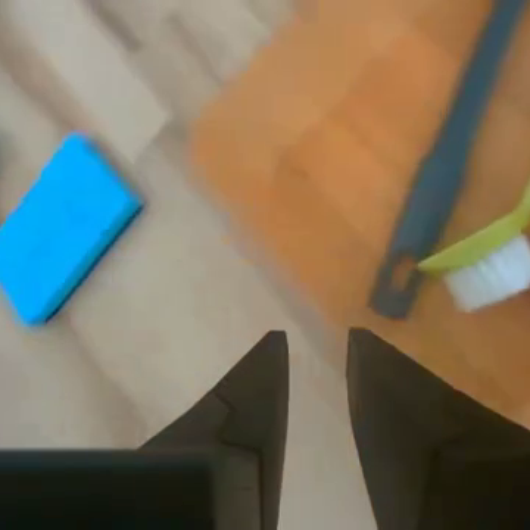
Q: Suppose the light-blue sponge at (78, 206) moved straight down the image without any sideways drift. Would it end up in the left half of the frame?
1: no
2: yes
A: 2
Q: If the light-blue sponge were pushed to the right in the image, would it end up nearer the photo's centre?
1: no
2: yes
A: 2
